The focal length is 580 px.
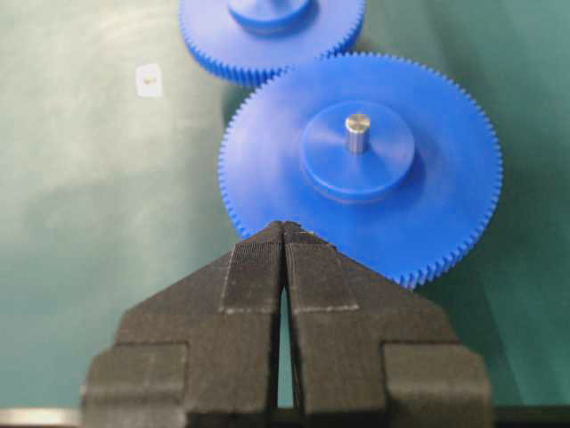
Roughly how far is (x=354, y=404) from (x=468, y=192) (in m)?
0.220

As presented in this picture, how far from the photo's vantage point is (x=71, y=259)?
0.322m

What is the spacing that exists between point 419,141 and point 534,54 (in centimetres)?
12.5

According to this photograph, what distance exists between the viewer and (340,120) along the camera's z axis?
30.0 centimetres

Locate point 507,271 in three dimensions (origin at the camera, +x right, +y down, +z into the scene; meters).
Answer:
(0.116, 0.025, 0.297)

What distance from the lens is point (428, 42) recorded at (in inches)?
14.79

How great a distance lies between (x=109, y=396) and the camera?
77 millimetres

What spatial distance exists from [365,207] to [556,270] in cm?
10.4

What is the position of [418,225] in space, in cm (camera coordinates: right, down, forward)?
(6.5, 0.1, 27.5)

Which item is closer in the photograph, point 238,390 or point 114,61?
point 238,390

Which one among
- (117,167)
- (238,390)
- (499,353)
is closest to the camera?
(238,390)

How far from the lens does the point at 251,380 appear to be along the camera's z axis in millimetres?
83

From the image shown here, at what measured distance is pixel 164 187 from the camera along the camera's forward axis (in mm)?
339

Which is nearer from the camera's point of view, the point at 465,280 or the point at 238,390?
the point at 238,390

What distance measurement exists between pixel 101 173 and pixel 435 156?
0.194m

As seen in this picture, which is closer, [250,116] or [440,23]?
[250,116]

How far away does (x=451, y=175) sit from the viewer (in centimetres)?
28.6

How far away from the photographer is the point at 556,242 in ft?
0.992

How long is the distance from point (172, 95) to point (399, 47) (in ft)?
0.492

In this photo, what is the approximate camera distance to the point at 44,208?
0.340 meters

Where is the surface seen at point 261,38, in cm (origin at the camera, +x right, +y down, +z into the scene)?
(-1.1, -10.5, 33.0)

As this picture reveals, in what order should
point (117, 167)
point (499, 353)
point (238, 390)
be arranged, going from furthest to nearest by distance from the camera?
point (117, 167) → point (499, 353) → point (238, 390)

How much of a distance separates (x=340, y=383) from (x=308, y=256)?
0.046 m
